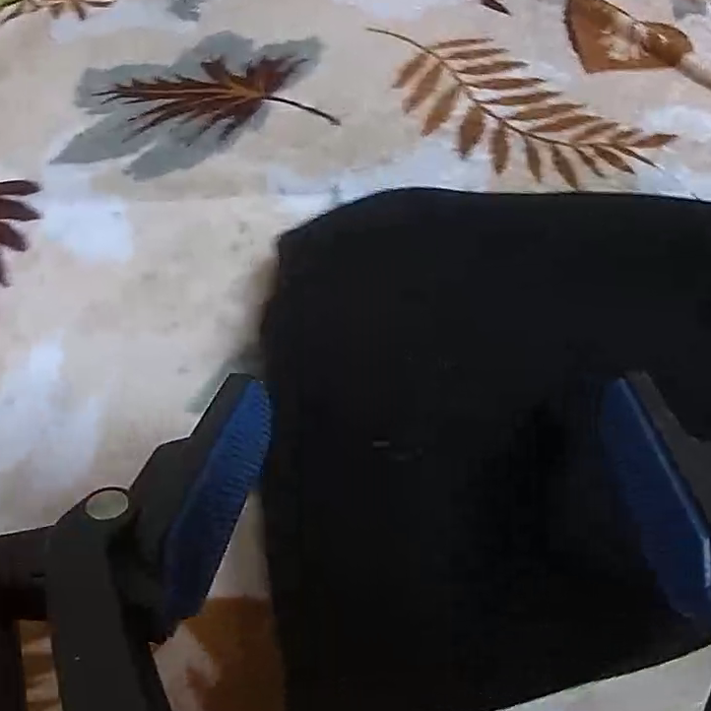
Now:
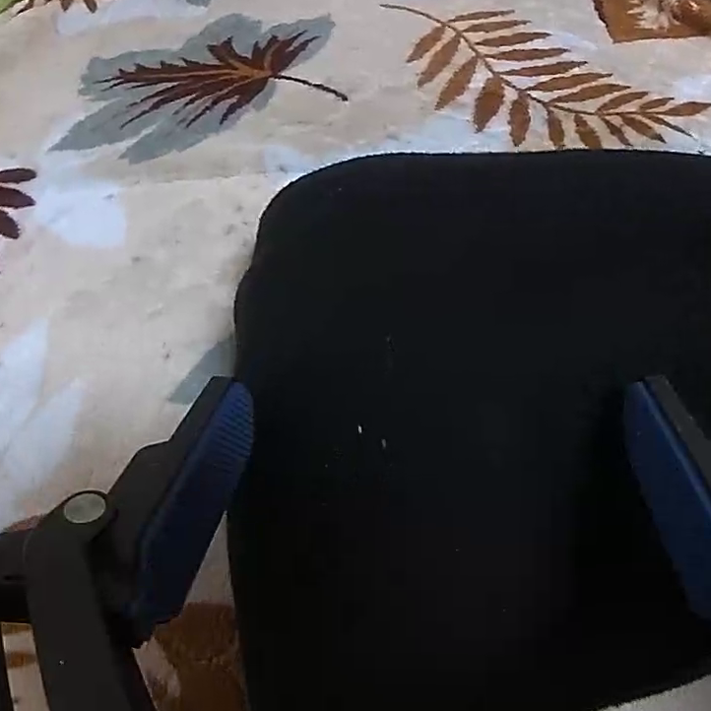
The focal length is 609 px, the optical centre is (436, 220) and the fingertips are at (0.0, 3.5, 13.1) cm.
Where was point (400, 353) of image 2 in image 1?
[420, 370]
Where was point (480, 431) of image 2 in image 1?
[490, 437]
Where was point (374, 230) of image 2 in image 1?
[390, 260]
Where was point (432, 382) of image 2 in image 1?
[449, 395]
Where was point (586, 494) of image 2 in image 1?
[581, 490]
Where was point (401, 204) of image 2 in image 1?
[413, 236]
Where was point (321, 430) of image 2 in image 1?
[339, 436]
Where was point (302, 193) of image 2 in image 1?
[322, 226]
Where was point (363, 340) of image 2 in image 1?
[386, 359]
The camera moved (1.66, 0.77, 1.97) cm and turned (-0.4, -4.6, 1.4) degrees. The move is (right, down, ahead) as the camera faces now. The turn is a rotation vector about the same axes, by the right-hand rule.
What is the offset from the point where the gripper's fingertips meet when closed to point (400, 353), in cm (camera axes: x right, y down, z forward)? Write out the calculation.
In image 1: (420, 370)
Lens distortion: small
With the camera's turn undone = (420, 370) rotated by (0.4, 4.6, -1.4) degrees = (473, 365)
Parallax in x = 473 - 400 = 73 px
Pixels from centre = 473 - 436 = 37 px
Depth = (focal length * move right - pixels from centre * move ahead) / parallax = (609 * 1.66 - 37 * 1.97) / 73 = (1010.94 - 72.89) / 73 = 938.05 / 73 = 12.8 cm
Right of the camera = (x - centre x) * depth / focal length = (400 - 436) * 12.8 / 609 = -0.8 cm
Down from the camera = (y - centre y) * depth / focal length = (353 - 220) * 12.8 / 609 = 2.8 cm
Offset = (right, down, depth) - fingertips = (-0.8, 2.8, 12.8) - (0.0, 3.5, 13.1) = (-0.8, -0.7, -0.3) cm
Between the fingers? yes
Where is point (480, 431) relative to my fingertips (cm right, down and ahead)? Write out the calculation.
In image 1: (490, 437)
Lens distortion: small
With the camera's turn undone = (490, 437) rotated by (0.4, 4.6, -1.4) degrees = (545, 433)
Parallax in x = 545 - 480 = 65 px
Pixels from centre = 545 - 436 = 109 px
Depth = (focal length * move right - pixels from centre * move ahead) / parallax = (609 * 1.66 - 109 * 1.97) / 65 = (1010.94 - 214.73) / 65 = 796.21 / 65 = 12.2 cm
Right of the camera ≈ 0.9 cm
Down from the camera ≈ 4.4 cm
Offset = (right, down, depth) - fingertips = (0.9, 4.4, 12.2) - (0.0, 3.5, 13.1) = (0.9, 0.9, -0.9) cm
Between the fingers? yes
